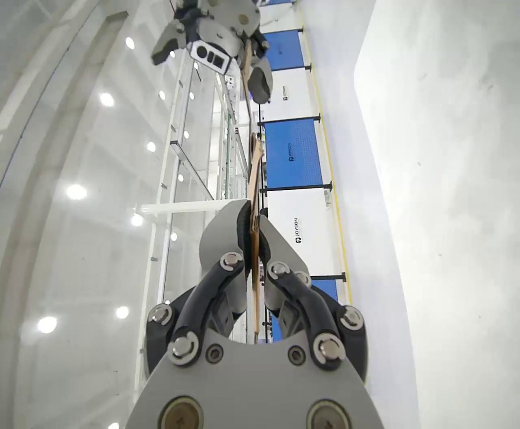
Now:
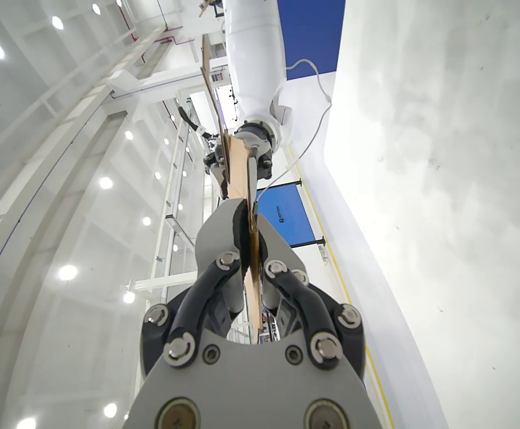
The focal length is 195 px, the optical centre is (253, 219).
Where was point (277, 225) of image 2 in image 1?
[285, 165]
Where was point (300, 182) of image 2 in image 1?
[319, 118]
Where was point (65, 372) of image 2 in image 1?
[80, 280]
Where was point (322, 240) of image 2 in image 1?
[329, 185]
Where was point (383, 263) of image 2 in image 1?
[391, 204]
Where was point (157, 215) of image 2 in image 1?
[161, 140]
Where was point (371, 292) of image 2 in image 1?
[366, 240]
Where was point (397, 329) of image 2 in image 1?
[382, 275]
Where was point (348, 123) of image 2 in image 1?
[392, 28]
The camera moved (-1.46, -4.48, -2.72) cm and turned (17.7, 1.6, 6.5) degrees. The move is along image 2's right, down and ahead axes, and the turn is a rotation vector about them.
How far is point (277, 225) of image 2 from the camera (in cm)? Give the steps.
Same point in image 1: (285, 165)
Lens distortion: small
Without the rotation = (285, 165) rotated by (-17.7, -1.6, -6.5) degrees = (276, 224)
Disparity in x = 276 - 277 = -1 px, too small to triangulate
Estimated depth ≈ 346.1 cm
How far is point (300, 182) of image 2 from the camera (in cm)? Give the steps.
Same point in image 1: (319, 118)
Lens distortion: small
Without the rotation = (319, 118) rotated by (-17.7, -1.6, -6.5) degrees = (299, 181)
Disparity in x = 299 - 300 = -1 px, too small to triangulate
Estimated depth ≈ 383.9 cm
